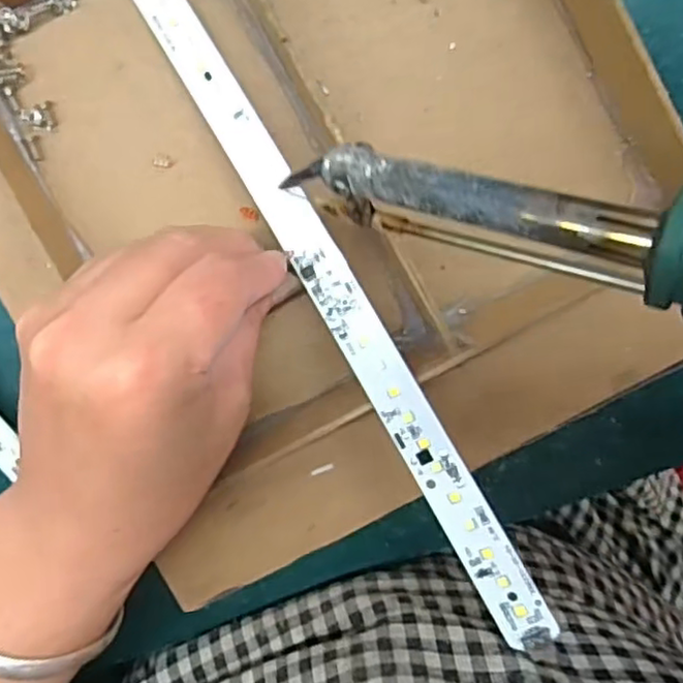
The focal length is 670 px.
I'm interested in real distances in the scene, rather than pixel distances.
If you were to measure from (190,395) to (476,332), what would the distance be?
11.7 centimetres

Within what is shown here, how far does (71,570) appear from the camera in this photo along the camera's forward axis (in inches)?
8.21

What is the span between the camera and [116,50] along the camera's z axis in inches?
9.63

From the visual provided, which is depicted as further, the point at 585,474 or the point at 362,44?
the point at 585,474

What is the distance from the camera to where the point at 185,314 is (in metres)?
0.185

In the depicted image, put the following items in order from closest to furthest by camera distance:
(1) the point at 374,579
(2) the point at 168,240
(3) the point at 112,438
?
(3) the point at 112,438 < (2) the point at 168,240 < (1) the point at 374,579

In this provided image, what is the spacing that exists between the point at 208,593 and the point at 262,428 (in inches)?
3.01

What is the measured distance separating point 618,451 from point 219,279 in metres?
0.190

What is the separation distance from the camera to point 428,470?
24.5 cm

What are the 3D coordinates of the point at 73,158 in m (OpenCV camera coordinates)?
(-0.106, -0.072, 0.249)

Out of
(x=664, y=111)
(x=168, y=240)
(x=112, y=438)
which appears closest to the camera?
(x=112, y=438)

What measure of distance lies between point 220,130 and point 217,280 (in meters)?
0.078

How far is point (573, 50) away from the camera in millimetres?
261

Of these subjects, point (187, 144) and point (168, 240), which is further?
point (187, 144)

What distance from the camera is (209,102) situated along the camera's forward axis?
24.2 cm

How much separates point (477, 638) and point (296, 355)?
0.383 feet

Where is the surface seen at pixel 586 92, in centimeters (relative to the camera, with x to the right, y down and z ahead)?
(9.4, -9.8, 26.6)

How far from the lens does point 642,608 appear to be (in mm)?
331

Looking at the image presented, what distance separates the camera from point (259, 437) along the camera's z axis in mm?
273

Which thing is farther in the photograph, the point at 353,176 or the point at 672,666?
the point at 672,666

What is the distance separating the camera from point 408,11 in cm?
25.2

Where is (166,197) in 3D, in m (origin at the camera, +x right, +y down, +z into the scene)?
(-0.069, -0.057, 0.255)

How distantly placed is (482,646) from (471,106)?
0.193m
